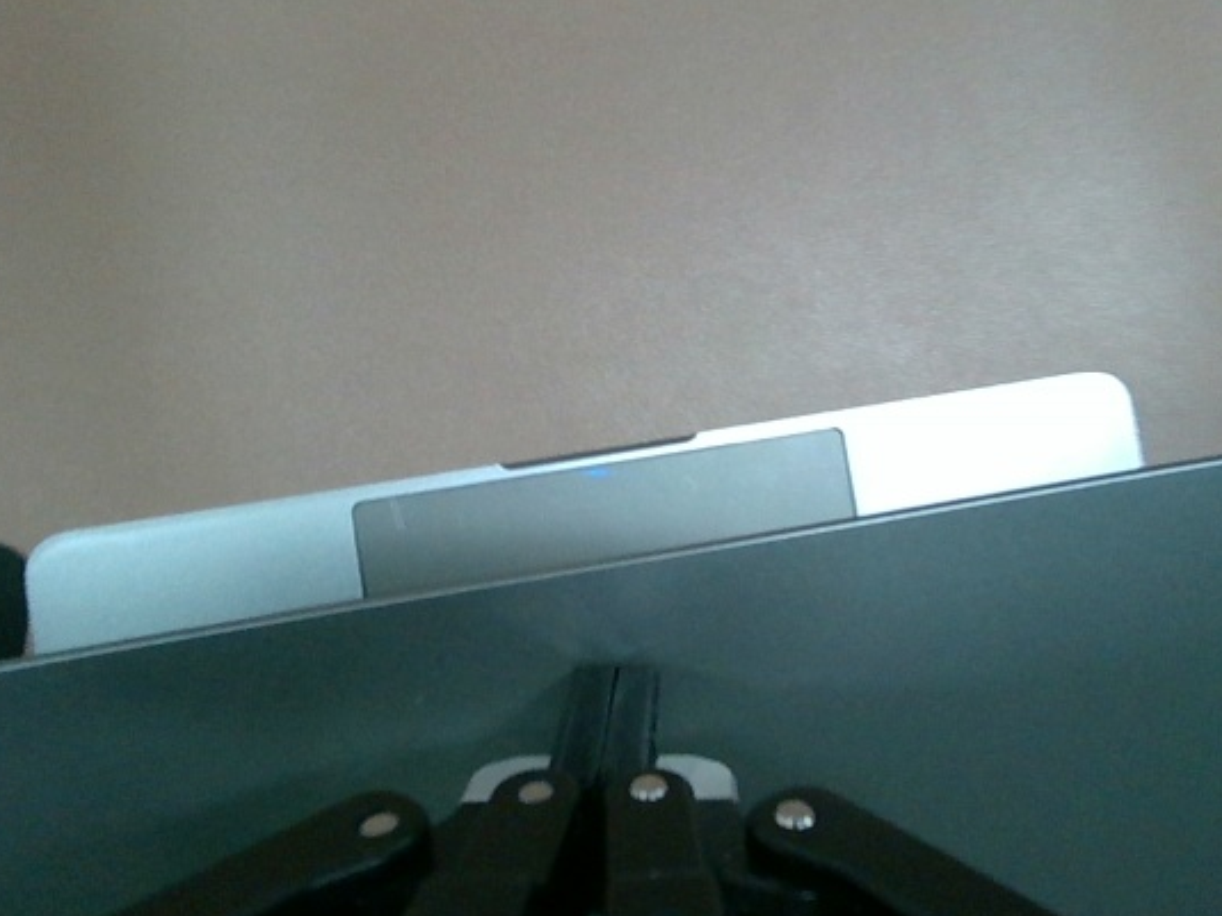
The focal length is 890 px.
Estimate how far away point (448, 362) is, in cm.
24.9
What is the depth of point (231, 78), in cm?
25.2
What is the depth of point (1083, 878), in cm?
17.0
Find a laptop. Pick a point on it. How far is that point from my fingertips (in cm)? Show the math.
Where the fingertips would meet: pixel (616, 723), depth: about 16.4 cm
Laptop: pixel (165, 574), depth: about 23.4 cm
Ahead = object depth - fingertip depth = 23.4 - 16.4 = 7.0 cm
Right of the fingertips: about -12.5 cm
Down from the fingertips: about -1.3 cm
Total distance = sqrt(ahead^2 + right^2 + down^2) = sqrt(7.0^2 + (-12.5)^2 + (-1.3)^2) = 14.4 cm
